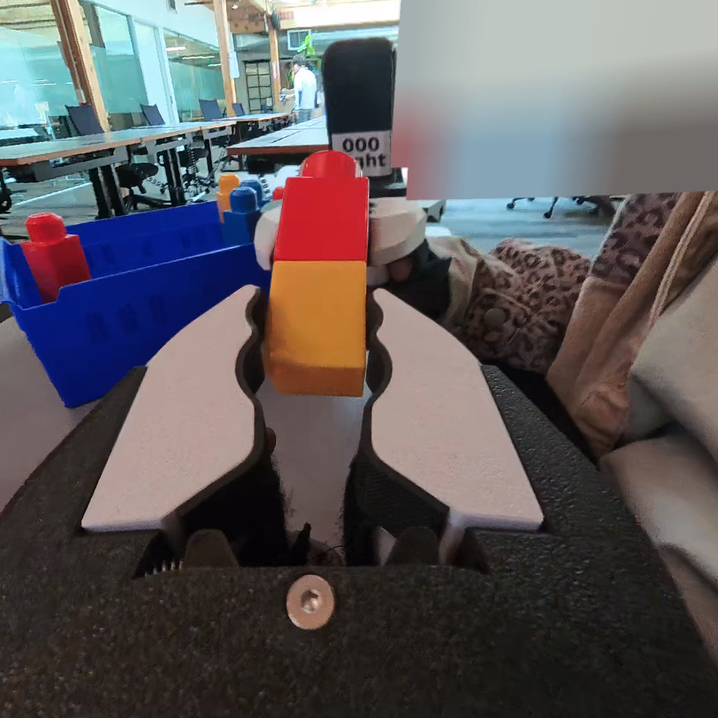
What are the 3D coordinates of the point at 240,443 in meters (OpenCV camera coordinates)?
(-0.023, 0.015, 0.075)

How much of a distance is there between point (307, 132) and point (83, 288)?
2340 mm

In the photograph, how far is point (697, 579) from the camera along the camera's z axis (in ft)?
0.682

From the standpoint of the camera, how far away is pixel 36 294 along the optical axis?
392mm

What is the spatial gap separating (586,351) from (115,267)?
1.562ft

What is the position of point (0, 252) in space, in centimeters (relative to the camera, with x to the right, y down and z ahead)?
(-33.0, -9.8, 32.7)

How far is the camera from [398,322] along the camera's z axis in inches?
4.28

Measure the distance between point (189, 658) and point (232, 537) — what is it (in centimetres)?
3.0

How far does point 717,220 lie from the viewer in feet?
0.680

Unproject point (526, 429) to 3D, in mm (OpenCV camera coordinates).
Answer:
(31, 12, 83)

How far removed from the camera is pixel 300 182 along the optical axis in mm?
129

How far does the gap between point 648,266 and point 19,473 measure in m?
0.404

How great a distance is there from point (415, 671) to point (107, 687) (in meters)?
0.033

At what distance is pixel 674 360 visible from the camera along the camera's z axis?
8.74 inches

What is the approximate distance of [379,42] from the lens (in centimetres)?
21.5

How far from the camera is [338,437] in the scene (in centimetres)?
29.1

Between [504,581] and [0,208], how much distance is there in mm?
3543

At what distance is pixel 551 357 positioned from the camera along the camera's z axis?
319mm
